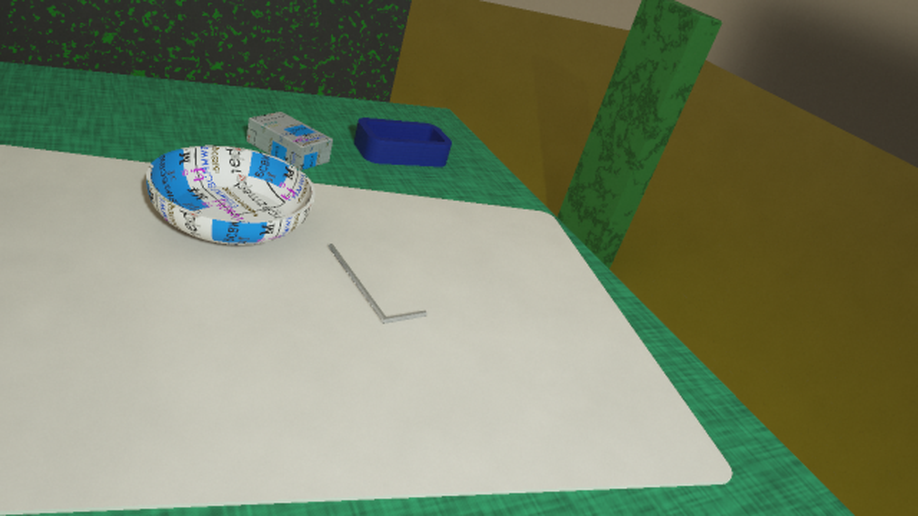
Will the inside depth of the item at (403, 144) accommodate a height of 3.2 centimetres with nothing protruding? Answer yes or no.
no
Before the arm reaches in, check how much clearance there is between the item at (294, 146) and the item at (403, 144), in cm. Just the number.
3.6
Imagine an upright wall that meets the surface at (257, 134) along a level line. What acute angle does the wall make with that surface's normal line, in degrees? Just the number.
90
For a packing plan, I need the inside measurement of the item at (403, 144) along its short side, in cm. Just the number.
3.4
